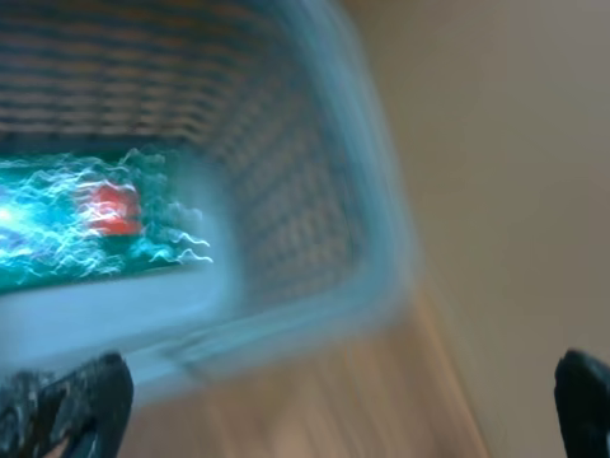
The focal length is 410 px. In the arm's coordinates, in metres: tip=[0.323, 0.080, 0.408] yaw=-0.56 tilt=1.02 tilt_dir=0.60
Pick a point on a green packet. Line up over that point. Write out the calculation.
Green packet: at (62, 218)
Where the gripper would land: (120, 406)
Offset right in the image ~ -0.092 m
Offset up in the image ~ 0.176 m
Image right, in the arm's axes = (cos(yaw), sin(yaw)) = (cos(-0.56), sin(-0.56)) = (0.847, -0.531)
Image up, in the arm's axes = (-sin(yaw), cos(yaw)) = (0.531, 0.847)
Move = offset right * image right + offset up * image up = -0.092 * (0.847, -0.531) + 0.176 * (0.531, 0.847) = (0.016, 0.198) m
New position = tip + move = (0.323, 0.080) + (0.016, 0.198) = (0.339, 0.278) m
Distance to move = sqrt(0.016**2 + 0.198**2) = 0.199 m
Lined up already (within 0.02 m)? 0.199 >= 0.02, so no
